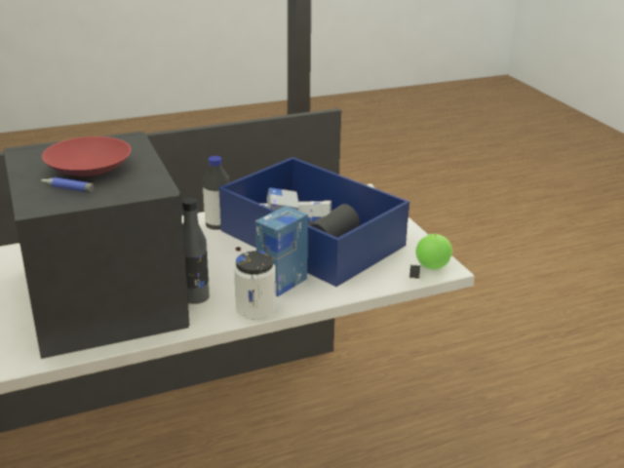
The photo places the mug at pixel (338, 221) at a depth of 1.86 meters.
The bowl at pixel (87, 155) is at a depth of 1.64 meters.
The box at pixel (285, 246) has a depth from the camera of 1.70 meters.
The depth of the spot at pixel (473, 20) is 5.38 meters.
